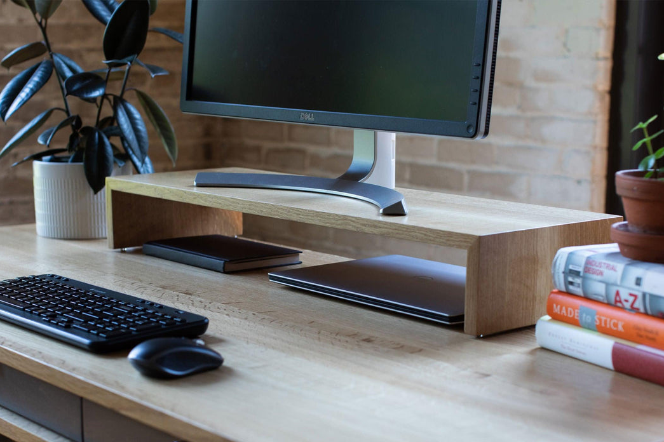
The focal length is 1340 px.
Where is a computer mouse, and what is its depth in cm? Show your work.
Pixel: (173, 357)
Edges: (127, 357), (223, 359)
Apparent span = √((223 - 127)² + (359 - 357)²) = 96 px
True span ≈ 10.0 cm
Distance = focal length · true span / apparent span = 1340 · 10.0 / 96 = 139.6 cm
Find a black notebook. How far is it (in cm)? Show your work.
Pixel: (220, 253)
Edges: (143, 247), (298, 258)
Apparent span = √((298 - 143)² + (258 - 247)²) = 155 px
True span ≈ 22.6 cm
Distance = focal length · true span / apparent span = 1340 · 22.6 / 155 = 195.4 cm
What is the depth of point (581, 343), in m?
1.470
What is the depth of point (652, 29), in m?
2.250
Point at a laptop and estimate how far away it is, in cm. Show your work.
Pixel: (388, 284)
Edges: (268, 274), (464, 293)
Apparent span = √((464 - 268)² + (293 - 274)²) = 197 px
True span ≈ 25.8 cm
Distance = focal length · true span / apparent span = 1340 · 25.8 / 197 = 175.5 cm
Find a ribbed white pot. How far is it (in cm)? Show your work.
Pixel: (68, 201)
Edges: (33, 161), (101, 237)
Apparent span = √((101 - 33)² + (237 - 161)²) = 102 px
True span ≈ 15.9 cm
Distance = focal length · true span / apparent span = 1340 · 15.9 / 102 = 208.9 cm
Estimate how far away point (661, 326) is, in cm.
140.1
